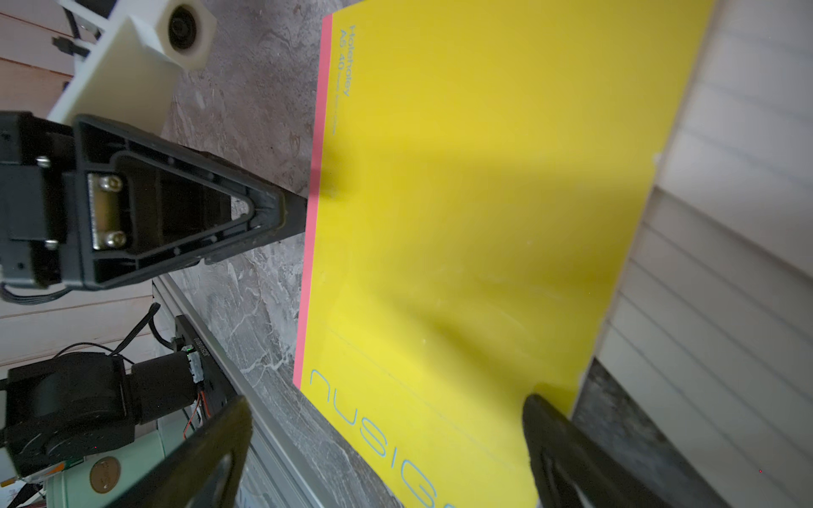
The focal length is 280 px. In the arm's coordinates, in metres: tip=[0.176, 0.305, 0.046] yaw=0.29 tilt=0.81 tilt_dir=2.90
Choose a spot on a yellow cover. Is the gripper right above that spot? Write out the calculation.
Yellow cover: at (495, 113)
Going straight down, the gripper lands at: (451, 371)
Error right in the picture ≈ 0.018 m
Error up in the picture ≈ 0.095 m
Picture right, in the arm's axes = (cos(yaw), sin(yaw)) = (cos(0.29), sin(0.29)) = (0.958, 0.286)
Picture up, in the arm's axes = (-sin(yaw), cos(yaw)) = (-0.286, 0.958)
Move = error right × picture right + error up × picture up = 0.018 × (0.958, 0.286) + 0.095 × (-0.286, 0.958) = (-0.010, 0.096) m
New position = tip + move = (0.176, 0.305) + (-0.010, 0.096) = (0.166, 0.401) m
Length of the move = √((-0.010)² + 0.096²) = 0.097 m
Lined up (within 0.02 m)? 0.097 ≥ 0.02, so no
